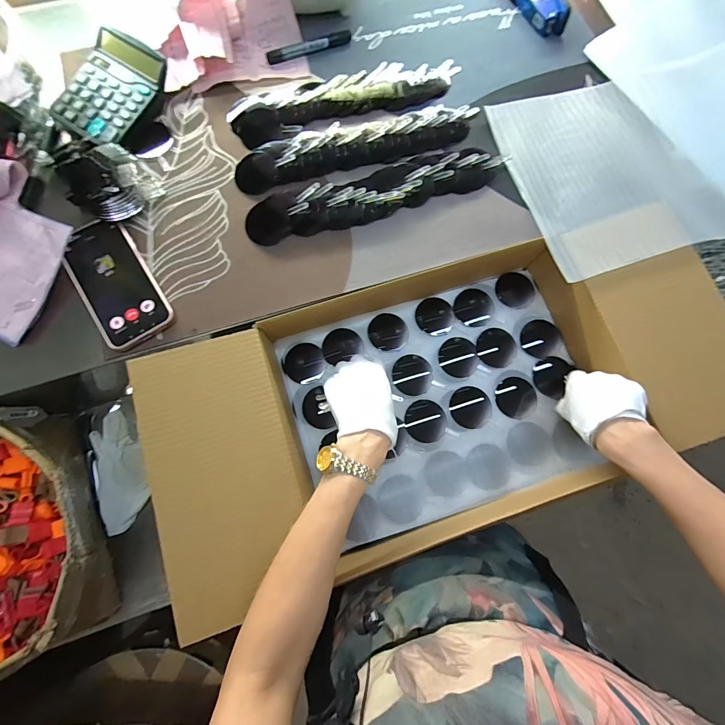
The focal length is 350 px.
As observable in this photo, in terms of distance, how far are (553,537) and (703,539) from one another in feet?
3.350

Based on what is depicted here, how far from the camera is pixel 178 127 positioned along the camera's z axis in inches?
19.50

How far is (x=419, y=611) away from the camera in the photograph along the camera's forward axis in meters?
0.343

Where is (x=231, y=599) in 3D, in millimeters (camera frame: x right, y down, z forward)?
(-131, 238, 355)

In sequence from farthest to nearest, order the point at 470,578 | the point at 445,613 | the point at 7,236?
the point at 7,236 > the point at 470,578 > the point at 445,613

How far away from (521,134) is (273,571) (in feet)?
2.039

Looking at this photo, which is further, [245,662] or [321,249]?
[321,249]

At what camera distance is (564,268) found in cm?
44.8

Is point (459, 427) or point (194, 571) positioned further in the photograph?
point (459, 427)

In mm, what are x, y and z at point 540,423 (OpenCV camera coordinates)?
(247, 86, 493)

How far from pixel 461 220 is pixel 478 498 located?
1.208 feet

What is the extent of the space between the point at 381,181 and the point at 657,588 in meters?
1.508

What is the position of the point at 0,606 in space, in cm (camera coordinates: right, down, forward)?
(-43.0, 28.9, 42.0)

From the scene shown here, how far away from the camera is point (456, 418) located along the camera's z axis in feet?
1.618

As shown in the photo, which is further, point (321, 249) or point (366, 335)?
point (366, 335)

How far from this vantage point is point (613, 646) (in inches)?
42.49

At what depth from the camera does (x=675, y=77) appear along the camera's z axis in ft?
1.828

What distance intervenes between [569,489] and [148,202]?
632mm

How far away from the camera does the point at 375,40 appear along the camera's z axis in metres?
0.552

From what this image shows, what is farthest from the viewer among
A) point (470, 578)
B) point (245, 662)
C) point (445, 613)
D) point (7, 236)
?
point (7, 236)

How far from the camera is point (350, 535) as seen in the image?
1.447 ft

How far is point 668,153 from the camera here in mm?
503

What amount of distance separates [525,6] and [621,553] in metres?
1.511
